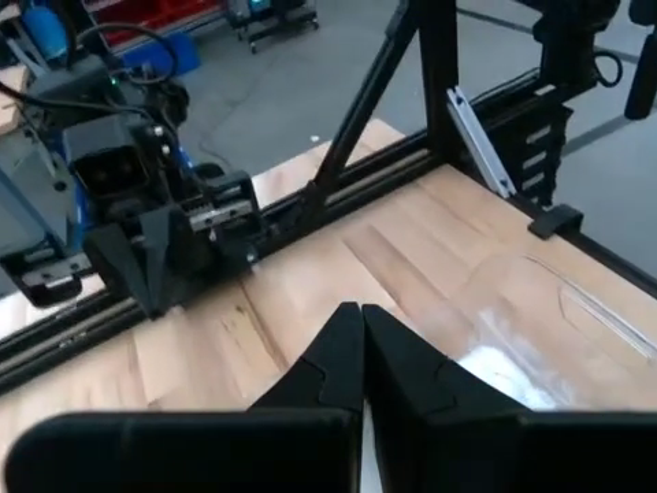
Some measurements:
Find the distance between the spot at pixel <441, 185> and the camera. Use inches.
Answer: 23.5
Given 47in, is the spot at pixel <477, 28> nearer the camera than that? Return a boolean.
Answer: false
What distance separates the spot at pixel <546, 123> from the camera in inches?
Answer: 26.1
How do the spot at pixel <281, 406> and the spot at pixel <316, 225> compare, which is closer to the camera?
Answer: spot at pixel <281, 406>
